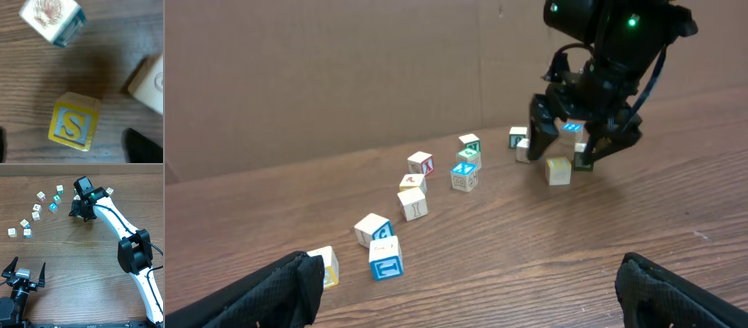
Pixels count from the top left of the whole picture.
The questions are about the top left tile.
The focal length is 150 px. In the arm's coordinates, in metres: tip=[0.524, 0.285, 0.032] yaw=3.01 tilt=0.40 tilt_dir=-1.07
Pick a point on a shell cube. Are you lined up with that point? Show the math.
Shell cube: pixel (52, 18)
Spot straight below the gripper: (69, 131)
Offset right in the picture ≈ -0.013 m
Offset up in the picture ≈ 0.075 m
Picture right, in the arm's axes = (cos(yaw), sin(yaw)) = (cos(3.01), sin(3.01)) = (-0.991, 0.131)
Picture up, in the arm's axes = (-sin(yaw), cos(yaw)) = (-0.131, -0.991)
Move = offset right · picture right + offset up · picture up = -0.013 · (-0.991, 0.131) + 0.075 · (-0.131, -0.991) = (0.003, -0.076) m
Goal = tip + move = (0.524, 0.285) + (0.003, -0.076) = (0.527, 0.209) m
Distance to move = √(0.003² + (-0.076)²) = 0.076 m
Lined up (within 0.02 m)? 0.076 ≥ 0.02, so no
